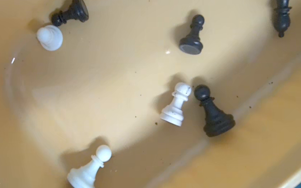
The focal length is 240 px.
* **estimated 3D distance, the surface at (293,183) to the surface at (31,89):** 161 mm
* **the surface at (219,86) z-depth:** 179 mm
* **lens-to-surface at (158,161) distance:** 177 mm
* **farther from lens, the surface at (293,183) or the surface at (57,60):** the surface at (57,60)
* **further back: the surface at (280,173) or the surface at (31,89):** the surface at (31,89)
